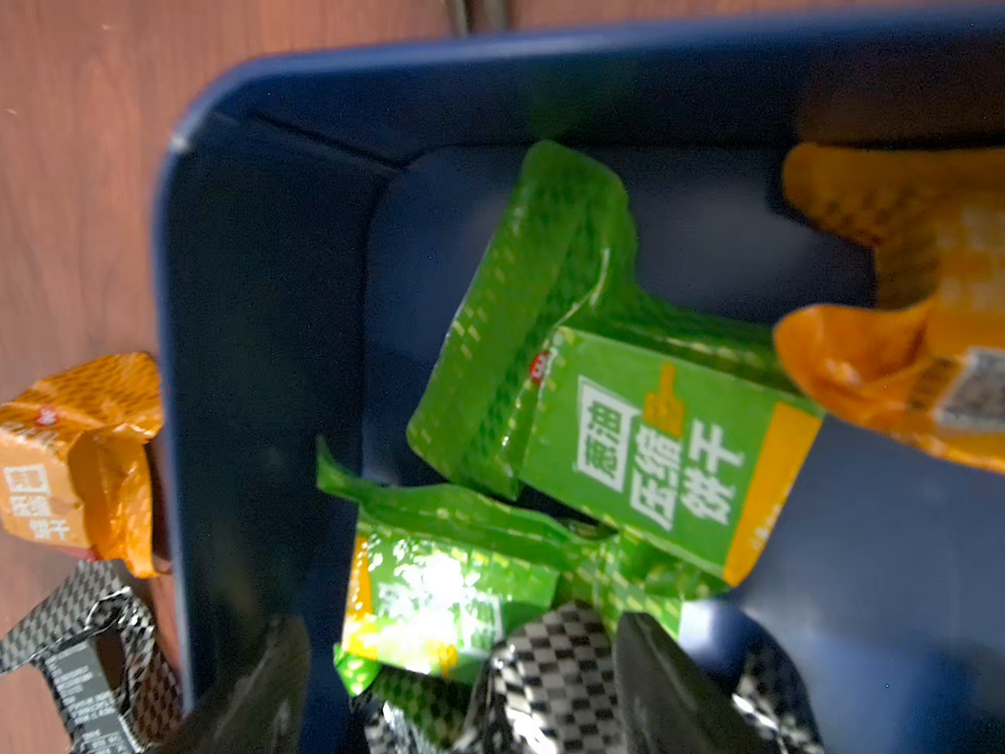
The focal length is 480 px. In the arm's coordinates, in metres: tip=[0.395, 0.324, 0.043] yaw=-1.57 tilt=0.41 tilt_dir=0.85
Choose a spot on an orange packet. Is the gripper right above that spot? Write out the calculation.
Orange packet: at (58, 445)
Spot straight below the gripper: (476, 641)
Gap right in the image ≈ -0.119 m
Gap up in the image ≈ 0.024 m
Image right, in the arm's axes = (cos(yaw), sin(yaw)) = (cos(-1.57), sin(-1.57)) = (0.001, -1.000)
Image up, in the arm's axes = (-sin(yaw), cos(yaw)) = (1.000, 0.001)
Move = gap right × image right + gap up × image up = -0.119 × (0.001, -1.000) + 0.024 × (1.000, 0.001) = (0.024, 0.119) m
Target = tip + move = (0.395, 0.324) + (0.024, 0.119) = (0.419, 0.443) m
Length of the move = √(0.024² + 0.119²) = 0.121 m
Lined up (within 0.02 m)? 0.121 ≥ 0.02, so no
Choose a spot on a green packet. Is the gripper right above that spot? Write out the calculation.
Green packet: at (628, 403)
Spot straight below the gripper: (476, 641)
Gap right in the image ≈ 0.026 m
Gap up in the image ≈ 0.049 m
Image right, in the arm's axes = (cos(yaw), sin(yaw)) = (cos(-1.57), sin(-1.57)) = (0.001, -1.000)
Image up, in the arm's axes = (-sin(yaw), cos(yaw)) = (1.000, 0.001)
Move = gap right × image right + gap up × image up = 0.026 × (0.001, -1.000) + 0.049 × (1.000, 0.001) = (0.049, -0.026) m
Target = tip + move = (0.395, 0.324) + (0.049, -0.026) = (0.444, 0.298) m
Length of the move = √(0.049² + (-0.026)²) = 0.055 m
Lined up (within 0.02 m)? 0.055 ≥ 0.02, so no
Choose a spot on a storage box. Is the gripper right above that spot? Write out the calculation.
Storage box: at (968, 601)
Spot straight below the gripper: (476, 641)
Gap right in the image ≈ 0.089 m
Gap up in the image ≈ 0.013 m
Image right, in the arm's axes = (cos(yaw), sin(yaw)) = (cos(-1.57), sin(-1.57)) = (0.001, -1.000)
Image up, in the arm's axes = (-sin(yaw), cos(yaw)) = (1.000, 0.001)
Move = gap right × image right + gap up × image up = 0.089 × (0.001, -1.000) + 0.013 × (1.000, 0.001) = (0.013, -0.089) m
Target = tip + move = (0.395, 0.324) + (0.013, -0.089) = (0.408, 0.235) m
Length of the move = √(0.013² + (-0.089)²) = 0.090 m
Lined up (within 0.02 m)? 0.090 ≥ 0.02, so no
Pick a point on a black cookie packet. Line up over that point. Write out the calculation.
Black cookie packet: at (87, 637)
Spot straight below the gripper: (476, 641)
Gap right in the image ≈ -0.144 m
Gap up in the image ≈ -0.048 m
Image right, in the arm's axes = (cos(yaw), sin(yaw)) = (cos(-1.57), sin(-1.57)) = (0.001, -1.000)
Image up, in the arm's axes = (-sin(yaw), cos(yaw)) = (1.000, 0.001)
Move = gap right × image right + gap up × image up = -0.144 × (0.001, -1.000) + (-0.048) × (1.000, 0.001) = (-0.048, 0.144) m
Target = tip + move = (0.395, 0.324) + (-0.048, 0.144) = (0.347, 0.468) m
Length of the move = √((-0.048)² + 0.144²) = 0.152 m
Lined up already (within 0.02 m)? 0.152 ≥ 0.02, so no
